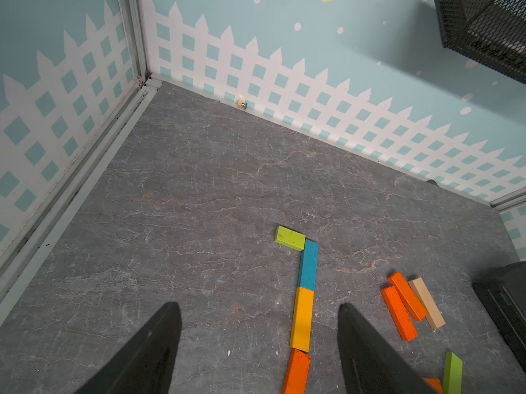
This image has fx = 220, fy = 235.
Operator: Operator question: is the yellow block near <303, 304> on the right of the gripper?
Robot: yes
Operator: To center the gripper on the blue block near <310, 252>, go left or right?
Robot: right
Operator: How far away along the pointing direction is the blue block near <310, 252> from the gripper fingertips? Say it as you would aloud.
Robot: twenty-eight centimetres
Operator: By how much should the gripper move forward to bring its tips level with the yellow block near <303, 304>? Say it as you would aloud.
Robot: twenty centimetres
